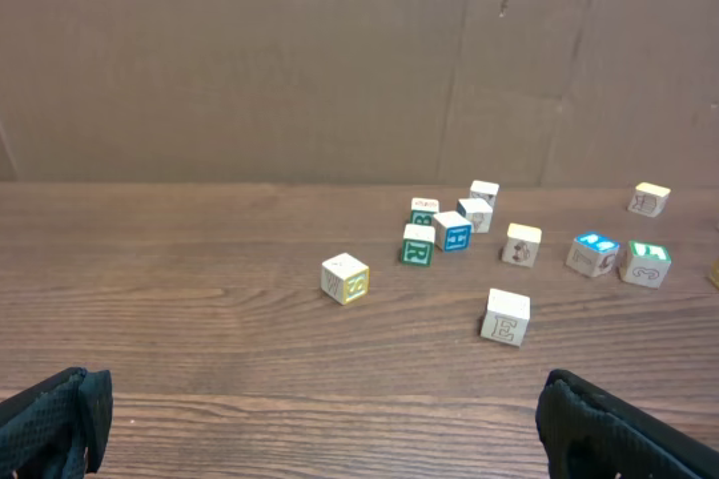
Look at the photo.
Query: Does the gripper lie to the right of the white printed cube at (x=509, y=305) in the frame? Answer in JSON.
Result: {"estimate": false}
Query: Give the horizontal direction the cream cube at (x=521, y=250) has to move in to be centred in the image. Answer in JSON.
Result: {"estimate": "left"}
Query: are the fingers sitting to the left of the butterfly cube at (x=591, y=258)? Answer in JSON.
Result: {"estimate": true}
